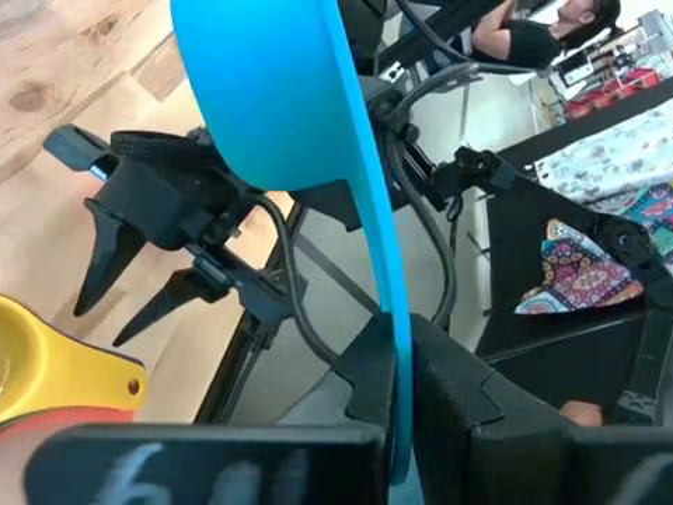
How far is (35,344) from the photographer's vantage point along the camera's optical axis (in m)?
0.268

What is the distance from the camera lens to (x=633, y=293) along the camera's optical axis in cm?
199.6

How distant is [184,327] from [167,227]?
17.2 cm

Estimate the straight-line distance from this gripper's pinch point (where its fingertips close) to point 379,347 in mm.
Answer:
26

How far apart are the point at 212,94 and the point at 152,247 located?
335mm

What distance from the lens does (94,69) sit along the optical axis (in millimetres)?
431

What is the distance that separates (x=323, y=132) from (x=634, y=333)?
2231mm

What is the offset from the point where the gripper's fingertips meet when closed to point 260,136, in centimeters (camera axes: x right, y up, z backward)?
(-3.4, 4.7, 0.0)

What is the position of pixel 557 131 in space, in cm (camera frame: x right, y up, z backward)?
(177.1, 97.3, -354.1)

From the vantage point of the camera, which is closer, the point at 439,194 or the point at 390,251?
the point at 390,251

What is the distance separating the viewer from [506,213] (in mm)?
3196

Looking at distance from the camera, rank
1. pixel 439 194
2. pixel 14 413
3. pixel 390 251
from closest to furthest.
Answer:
pixel 390 251
pixel 14 413
pixel 439 194

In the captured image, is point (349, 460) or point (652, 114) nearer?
point (349, 460)

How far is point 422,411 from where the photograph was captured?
0.264 feet

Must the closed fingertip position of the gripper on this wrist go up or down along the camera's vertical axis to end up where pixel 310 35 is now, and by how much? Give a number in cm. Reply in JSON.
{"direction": "up", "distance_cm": 6.4}

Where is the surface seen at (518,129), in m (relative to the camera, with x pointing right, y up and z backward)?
(1.988, 1.343, -4.862)

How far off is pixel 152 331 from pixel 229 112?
320 mm

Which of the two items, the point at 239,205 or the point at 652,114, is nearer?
the point at 239,205

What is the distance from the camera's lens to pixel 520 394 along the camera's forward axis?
65 millimetres

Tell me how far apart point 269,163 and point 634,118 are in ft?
12.219

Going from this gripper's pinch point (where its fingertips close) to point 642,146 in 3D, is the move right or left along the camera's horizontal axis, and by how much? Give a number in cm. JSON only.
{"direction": "right", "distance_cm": 195.6}

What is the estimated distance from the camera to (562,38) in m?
2.320

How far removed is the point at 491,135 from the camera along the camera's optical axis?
4.128 metres

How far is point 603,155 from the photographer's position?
3014 millimetres

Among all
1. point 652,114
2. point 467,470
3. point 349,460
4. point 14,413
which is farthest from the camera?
point 652,114

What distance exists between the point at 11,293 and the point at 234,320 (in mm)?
180

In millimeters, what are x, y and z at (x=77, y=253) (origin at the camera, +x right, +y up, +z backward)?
(-201, -1, -362)
